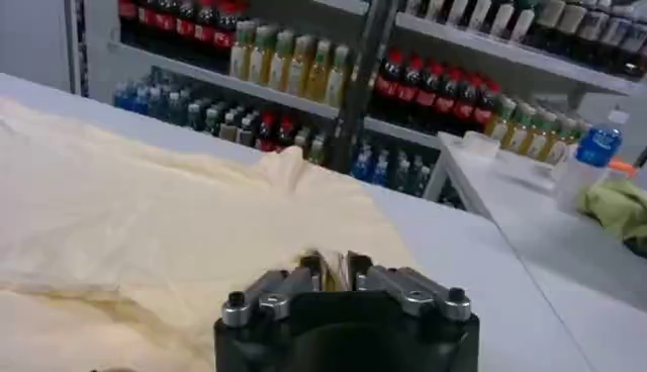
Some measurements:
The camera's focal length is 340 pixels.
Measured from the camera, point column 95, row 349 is 0.2 meters away.
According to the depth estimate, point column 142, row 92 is 1.3 meters from the camera.
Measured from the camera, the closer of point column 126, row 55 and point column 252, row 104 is point column 126, row 55.
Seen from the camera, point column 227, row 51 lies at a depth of 1.2 meters.
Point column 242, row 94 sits 1.4 meters from the camera.
